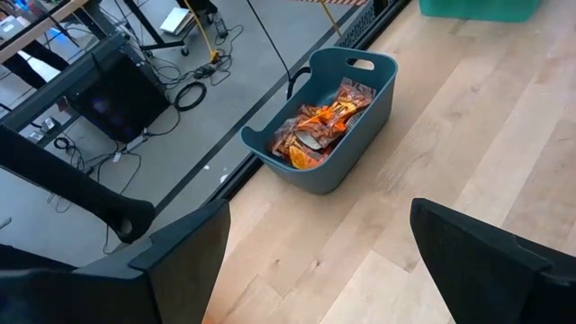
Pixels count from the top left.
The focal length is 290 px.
1. Does the slate-blue bin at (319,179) appear on the left or right relative to the tool tip?
right
2. how far ahead along the gripper direction is the slate-blue bin
[cm] Leave out the unit.
22.2
